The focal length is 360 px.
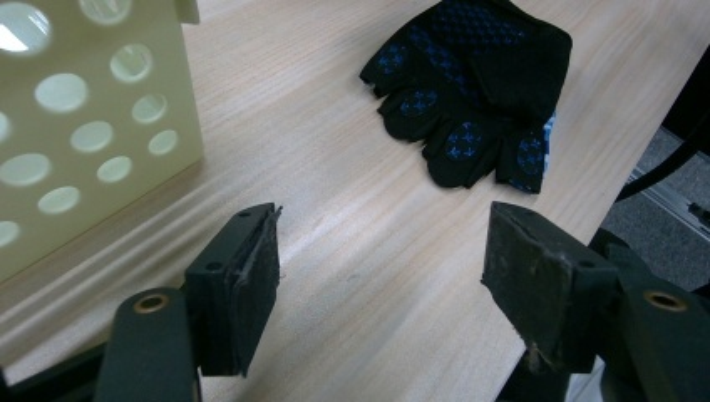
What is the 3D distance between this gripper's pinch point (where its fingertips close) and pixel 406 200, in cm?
3.0

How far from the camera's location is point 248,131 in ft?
0.464

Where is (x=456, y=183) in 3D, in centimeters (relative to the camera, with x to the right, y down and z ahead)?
(4.1, -0.7, 14.6)

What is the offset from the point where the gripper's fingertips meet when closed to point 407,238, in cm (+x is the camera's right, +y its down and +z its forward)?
(1.0, 0.6, 2.0)

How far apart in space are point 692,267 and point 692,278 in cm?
3.6

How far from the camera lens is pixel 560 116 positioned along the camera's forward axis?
184 mm

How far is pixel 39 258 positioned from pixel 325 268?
0.083m

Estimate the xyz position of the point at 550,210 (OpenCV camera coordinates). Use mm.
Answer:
(82, 4, 153)

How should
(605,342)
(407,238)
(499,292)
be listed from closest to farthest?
(605,342) < (499,292) < (407,238)

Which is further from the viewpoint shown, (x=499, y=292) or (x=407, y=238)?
(x=407, y=238)

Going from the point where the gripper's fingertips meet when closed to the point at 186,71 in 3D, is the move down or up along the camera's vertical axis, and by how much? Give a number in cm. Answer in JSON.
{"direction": "up", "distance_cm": 4.2}

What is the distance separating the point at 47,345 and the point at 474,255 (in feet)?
0.438

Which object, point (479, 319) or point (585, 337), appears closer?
point (585, 337)

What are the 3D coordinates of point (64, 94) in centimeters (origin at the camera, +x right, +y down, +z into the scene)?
(-5.9, -2.2, 7.3)

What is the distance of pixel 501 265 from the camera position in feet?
0.281

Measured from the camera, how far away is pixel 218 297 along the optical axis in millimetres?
63

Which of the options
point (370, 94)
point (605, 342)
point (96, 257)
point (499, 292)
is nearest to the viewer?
point (605, 342)

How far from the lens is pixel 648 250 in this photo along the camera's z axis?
950 millimetres

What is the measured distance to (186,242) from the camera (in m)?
0.116

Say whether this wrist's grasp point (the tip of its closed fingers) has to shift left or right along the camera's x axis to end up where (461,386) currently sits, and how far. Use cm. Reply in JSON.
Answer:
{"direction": "right", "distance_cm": 2.3}

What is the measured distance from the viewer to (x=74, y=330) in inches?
3.89

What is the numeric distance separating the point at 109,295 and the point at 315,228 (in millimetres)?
64

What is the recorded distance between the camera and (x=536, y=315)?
2.87 inches

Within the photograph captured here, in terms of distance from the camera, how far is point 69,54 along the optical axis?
0.221ft

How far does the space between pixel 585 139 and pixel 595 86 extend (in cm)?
4.6

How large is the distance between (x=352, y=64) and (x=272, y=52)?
3.7 centimetres

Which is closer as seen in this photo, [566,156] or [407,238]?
[407,238]
